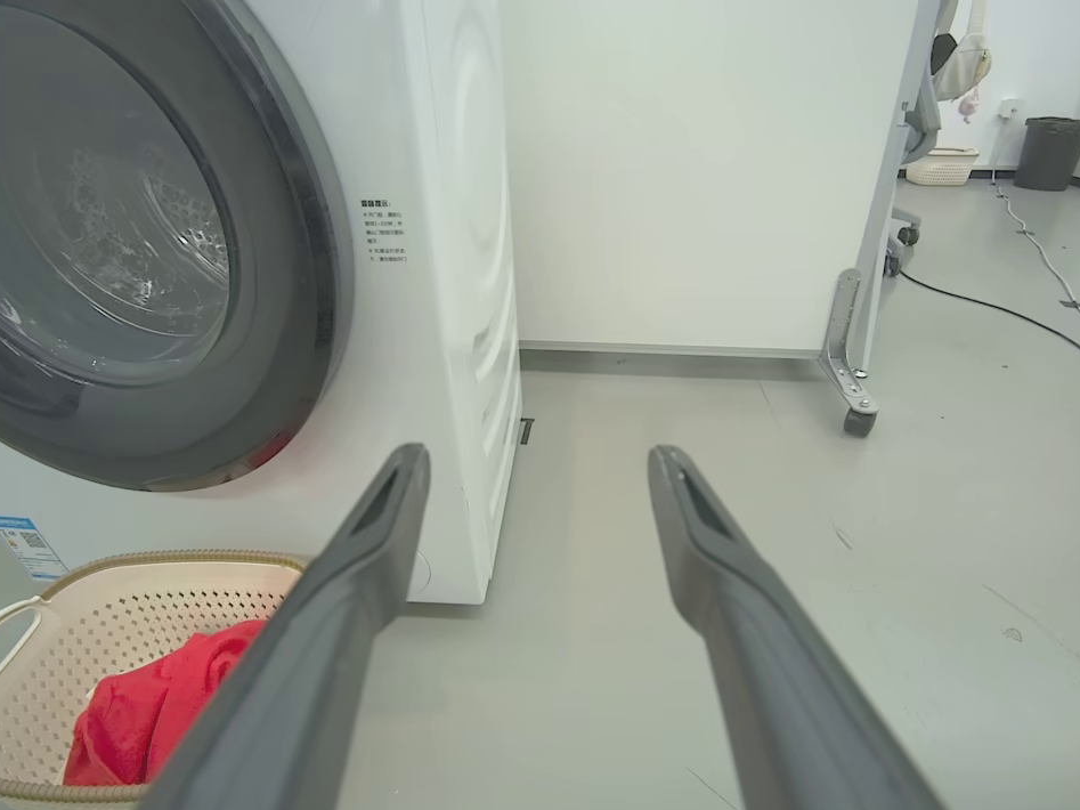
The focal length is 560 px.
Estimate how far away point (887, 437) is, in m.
0.882
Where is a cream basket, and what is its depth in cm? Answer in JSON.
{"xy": [71, 605], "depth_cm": 51.9}
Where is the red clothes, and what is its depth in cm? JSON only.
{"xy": [153, 706], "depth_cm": 42.9}
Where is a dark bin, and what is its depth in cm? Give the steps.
Location: (1054, 147)
Endpoints: (1022, 147), (1079, 159)
Apparent span = √((1079 − 1022)² + (159 − 147)²) = 58 px
Real span ≈ 22.7 cm
Depth = focal length × real span ÷ apparent span = 560 × 22.7 ÷ 58 = 219.2 cm
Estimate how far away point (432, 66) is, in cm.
37.7
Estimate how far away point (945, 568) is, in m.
0.649
